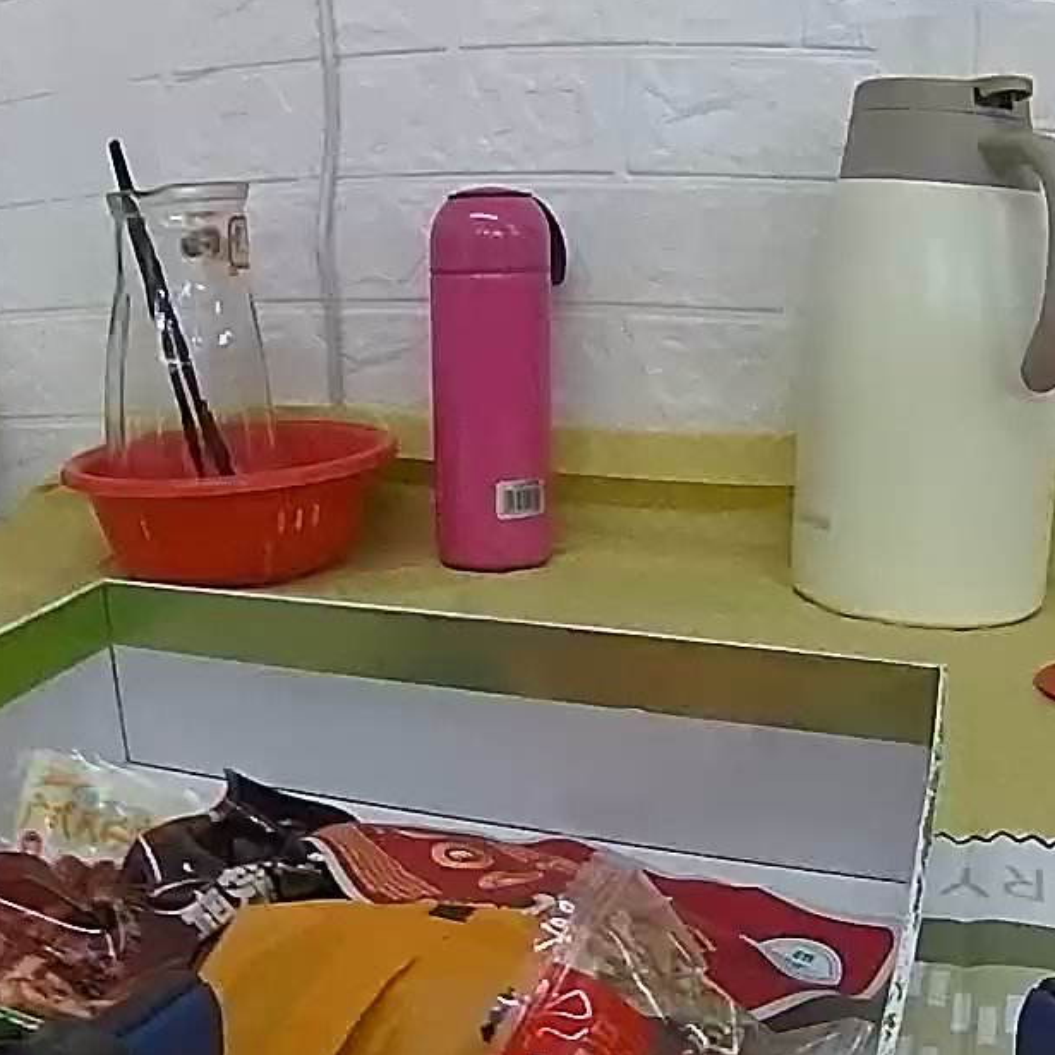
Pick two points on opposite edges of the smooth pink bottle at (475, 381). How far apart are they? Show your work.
Physical size ~ 6.4 cm
Edge pixels: (431, 381), (553, 381)
Size in pixels = 553 - 431 = 122 px
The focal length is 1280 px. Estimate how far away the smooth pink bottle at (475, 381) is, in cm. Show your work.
Distance from the camera = focal length * physical size / size in pixels = 1280 * 6.4 / 122 = 67.1 cm
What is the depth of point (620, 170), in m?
0.680
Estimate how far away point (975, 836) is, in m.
0.393
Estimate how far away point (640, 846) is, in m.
0.381
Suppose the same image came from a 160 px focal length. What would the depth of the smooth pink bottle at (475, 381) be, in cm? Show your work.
Distance from the camera = focal length * physical size / size in pixels = 160 * 6.4 / 122 = 8.4 cm
